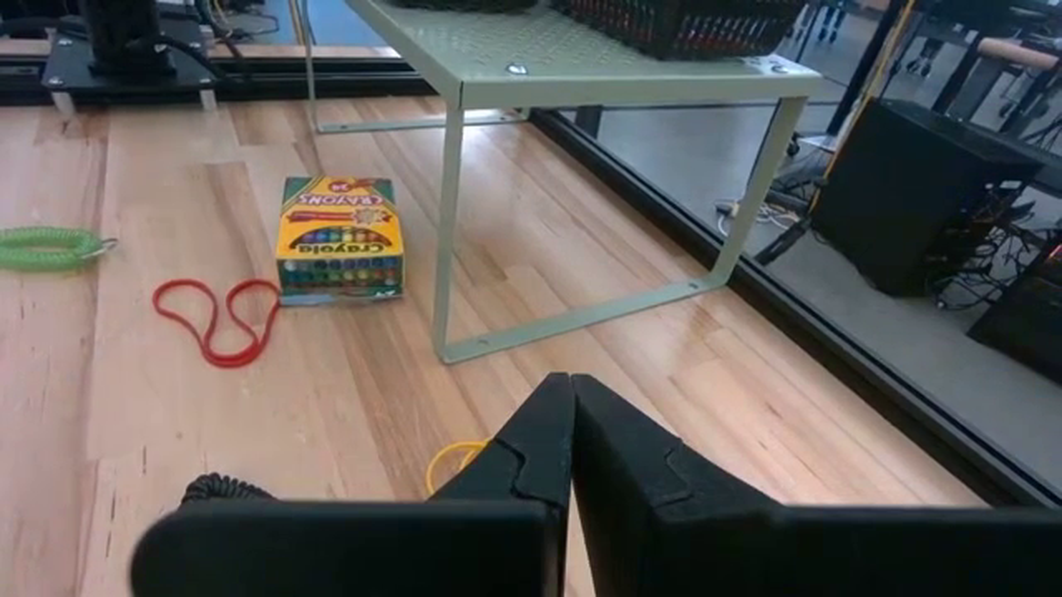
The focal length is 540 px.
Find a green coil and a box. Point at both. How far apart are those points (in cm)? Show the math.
Green coil: at (38, 247), depth ≈ 31.6 cm
Box: at (341, 249), depth ≈ 32.2 cm
Difference across the image ≈ 17.8 cm
Depth difference = 32.2 - 31.6 = 0.6 cm
Straight-line distance = √(difference across the image² + depth difference²) = √(17.8² + 0.6²) = 17.8 cm
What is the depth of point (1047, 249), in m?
1.752
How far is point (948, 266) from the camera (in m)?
2.014
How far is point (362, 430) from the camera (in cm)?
25.7
